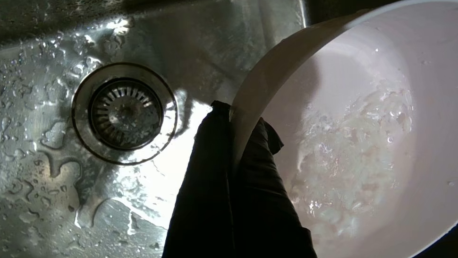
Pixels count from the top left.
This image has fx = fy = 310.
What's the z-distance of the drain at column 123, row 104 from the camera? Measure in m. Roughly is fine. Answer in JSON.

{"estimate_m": 0.36}

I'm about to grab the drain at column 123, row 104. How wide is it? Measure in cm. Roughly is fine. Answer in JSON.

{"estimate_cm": 12}

